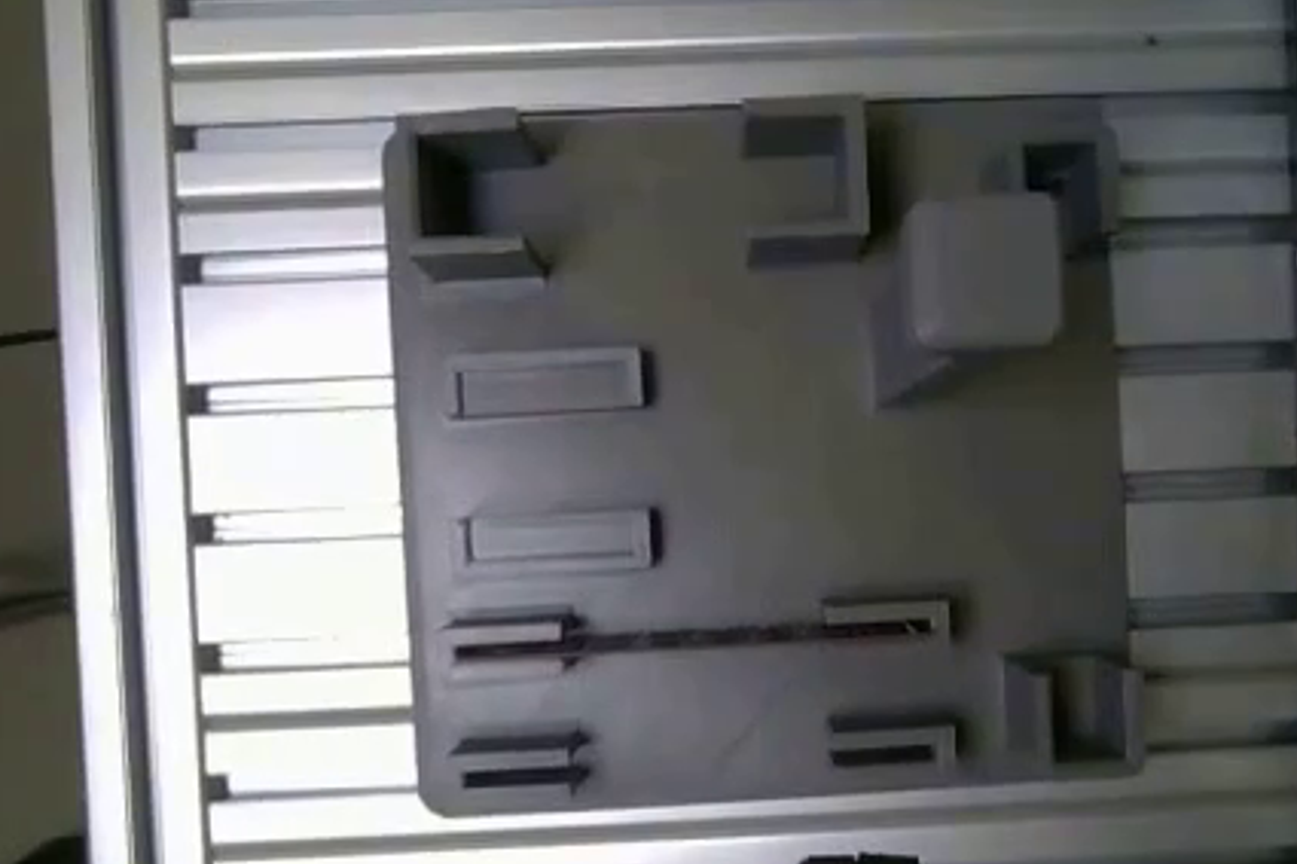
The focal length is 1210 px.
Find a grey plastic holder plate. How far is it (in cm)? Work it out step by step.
Position in the image: (660, 486)
Edges: (404, 466), (1118, 437)
Span in pixels = √((1118 - 404)² + (466 - 437)²) = 715 px
Actual span ≈ 21.4 cm
Depth = focal length × actual span / span in pixels = 1210 × 21.4 / 715 = 36.2 cm
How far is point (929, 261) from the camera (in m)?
0.23
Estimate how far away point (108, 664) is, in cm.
36.1
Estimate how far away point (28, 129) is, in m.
1.16
